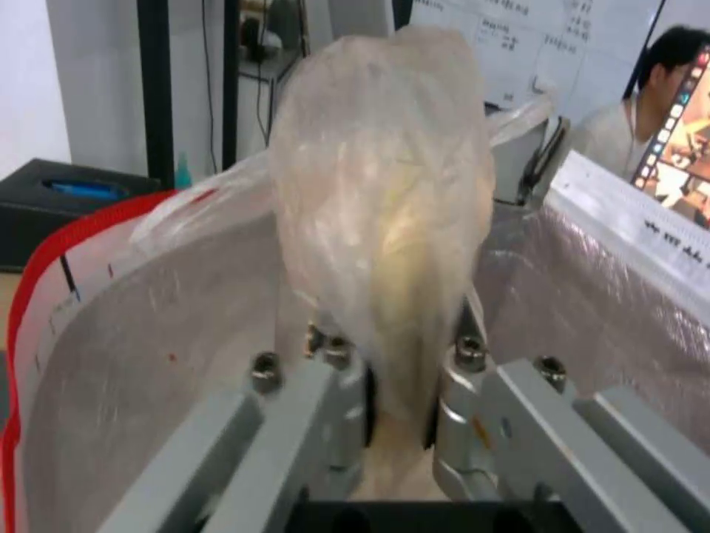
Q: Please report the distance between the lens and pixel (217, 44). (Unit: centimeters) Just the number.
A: 114.3
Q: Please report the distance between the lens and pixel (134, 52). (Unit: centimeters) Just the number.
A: 77.1
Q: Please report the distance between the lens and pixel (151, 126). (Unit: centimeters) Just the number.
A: 73.5
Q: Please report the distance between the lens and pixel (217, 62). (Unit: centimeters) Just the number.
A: 117.5
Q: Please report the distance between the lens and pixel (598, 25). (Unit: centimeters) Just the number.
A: 242.5
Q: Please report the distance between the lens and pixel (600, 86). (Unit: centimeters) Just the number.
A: 257.5
